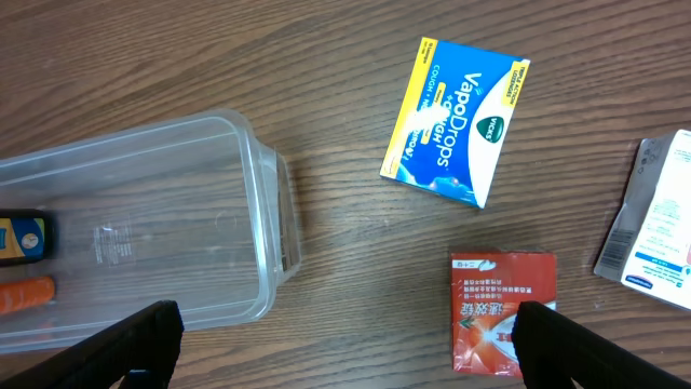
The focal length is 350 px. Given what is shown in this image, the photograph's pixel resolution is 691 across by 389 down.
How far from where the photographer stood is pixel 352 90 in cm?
30.6

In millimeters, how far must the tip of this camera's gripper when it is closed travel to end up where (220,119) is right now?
167

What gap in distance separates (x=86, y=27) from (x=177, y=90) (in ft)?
0.431

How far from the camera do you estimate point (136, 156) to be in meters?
0.276

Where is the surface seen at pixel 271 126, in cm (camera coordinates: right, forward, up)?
(-6.4, 31.9, 6.0)

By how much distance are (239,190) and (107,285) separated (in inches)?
6.61

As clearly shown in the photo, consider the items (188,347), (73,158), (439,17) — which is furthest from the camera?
(188,347)

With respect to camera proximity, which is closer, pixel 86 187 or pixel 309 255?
pixel 309 255

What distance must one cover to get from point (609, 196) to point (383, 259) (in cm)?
18.0

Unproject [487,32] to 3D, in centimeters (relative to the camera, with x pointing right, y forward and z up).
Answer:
(12.0, 28.7, 13.2)

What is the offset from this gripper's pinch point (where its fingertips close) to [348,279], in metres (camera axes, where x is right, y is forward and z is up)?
(0.005, 0.205, -0.039)

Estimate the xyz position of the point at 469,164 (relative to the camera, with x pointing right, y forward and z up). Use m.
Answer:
(0.093, 0.257, 0.021)

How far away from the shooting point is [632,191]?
0.822ft

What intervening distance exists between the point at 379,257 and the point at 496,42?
20.2cm

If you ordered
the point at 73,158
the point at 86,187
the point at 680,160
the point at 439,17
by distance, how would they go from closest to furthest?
the point at 680,160, the point at 73,158, the point at 439,17, the point at 86,187

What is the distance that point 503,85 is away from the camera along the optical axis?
0.254m

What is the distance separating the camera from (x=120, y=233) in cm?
34.3

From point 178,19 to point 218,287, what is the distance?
0.263 metres

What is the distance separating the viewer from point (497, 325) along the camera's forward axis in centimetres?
24.7

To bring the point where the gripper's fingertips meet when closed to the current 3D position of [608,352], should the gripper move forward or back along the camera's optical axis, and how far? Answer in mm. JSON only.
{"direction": "back", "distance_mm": 32}

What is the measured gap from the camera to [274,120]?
0.318 metres

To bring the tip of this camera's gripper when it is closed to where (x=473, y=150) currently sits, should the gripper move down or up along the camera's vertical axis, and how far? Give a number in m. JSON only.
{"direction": "up", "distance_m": 0.066}

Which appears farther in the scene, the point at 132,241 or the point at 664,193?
the point at 132,241

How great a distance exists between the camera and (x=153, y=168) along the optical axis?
0.322m

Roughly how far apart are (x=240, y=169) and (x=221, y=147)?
39 millimetres

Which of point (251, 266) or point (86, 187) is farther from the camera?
point (86, 187)

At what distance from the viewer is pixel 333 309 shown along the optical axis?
301mm
